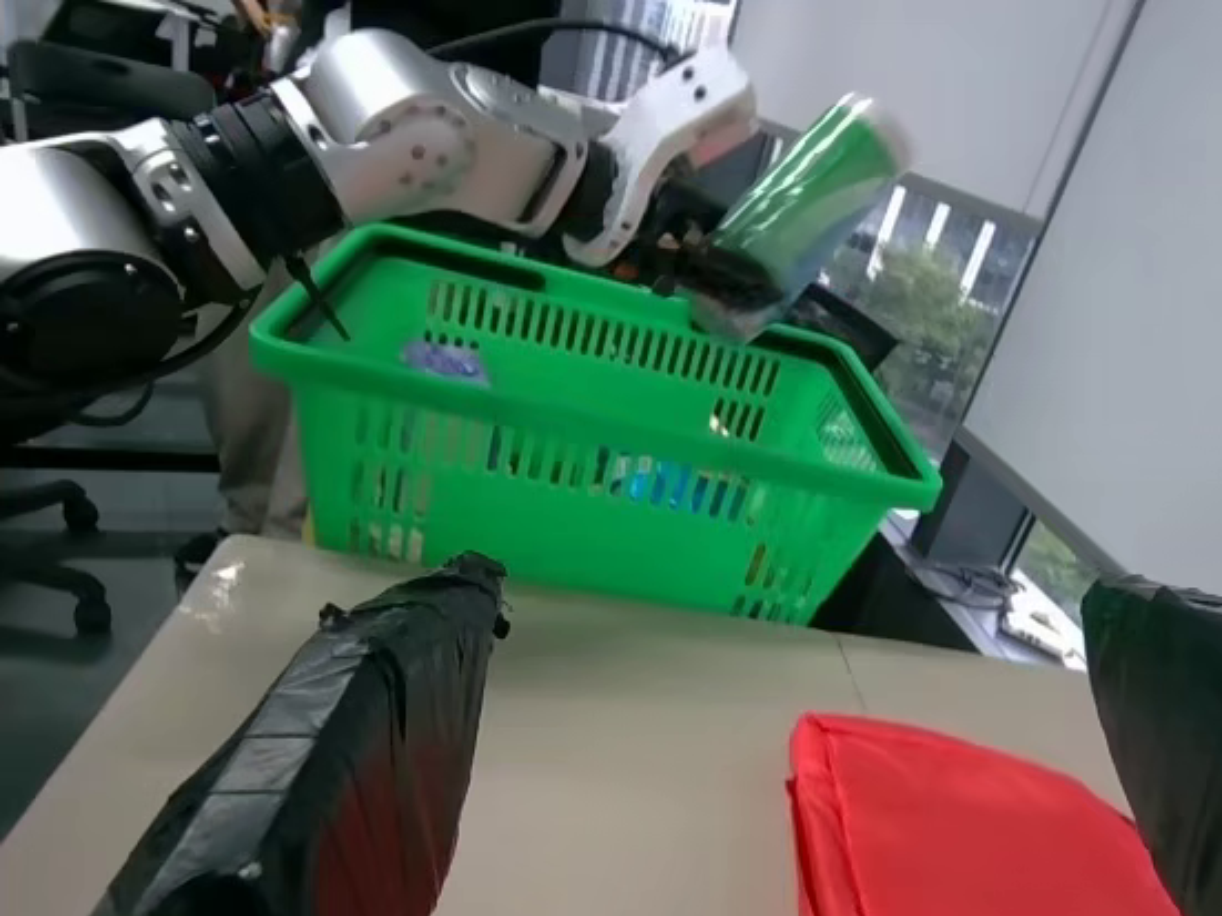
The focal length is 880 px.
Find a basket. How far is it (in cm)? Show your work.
Pixel: (599, 446)
Endpoints: (286, 377), (941, 482)
Size in the image = sqrt((941 - 286)^2 + (482 - 377)^2) = 663 px
Real size ≈ 37.0 cm
Distance from the camera = focal length * real size / size in the image = 880 * 37.0 / 663 = 49.1 cm
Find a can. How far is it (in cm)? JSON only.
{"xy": [808, 178], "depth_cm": 45.0}
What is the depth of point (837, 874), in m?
0.36
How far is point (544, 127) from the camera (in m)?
0.36
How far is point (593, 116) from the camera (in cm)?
40.7
